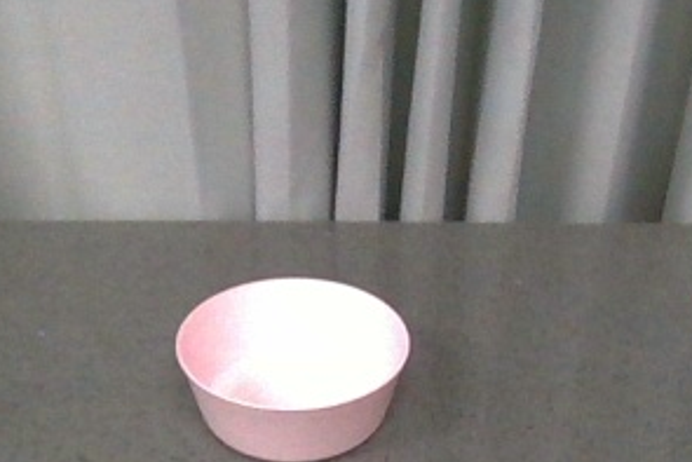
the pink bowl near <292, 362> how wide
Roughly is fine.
That'd be about 0.11 m.

